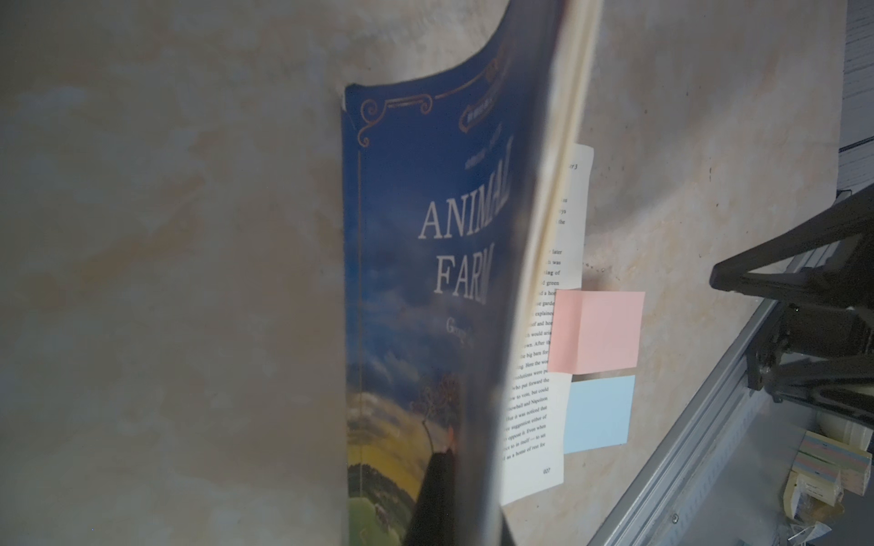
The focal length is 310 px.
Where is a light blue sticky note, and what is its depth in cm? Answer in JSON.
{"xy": [599, 404], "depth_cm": 22.8}
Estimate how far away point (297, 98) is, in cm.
11.7
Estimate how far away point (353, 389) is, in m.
0.14
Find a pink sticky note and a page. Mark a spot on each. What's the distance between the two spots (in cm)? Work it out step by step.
Pink sticky note: at (596, 319), depth ≈ 19.9 cm
Page: at (532, 472), depth ≈ 20.9 cm
Difference across the image ≈ 10.7 cm
Depth difference = 20.9 − 19.9 = 1.0 cm
Total distance = √(difference across the image² + depth difference²) = √(10.7² + 1.0²) = 10.7 cm
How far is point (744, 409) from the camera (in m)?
0.39
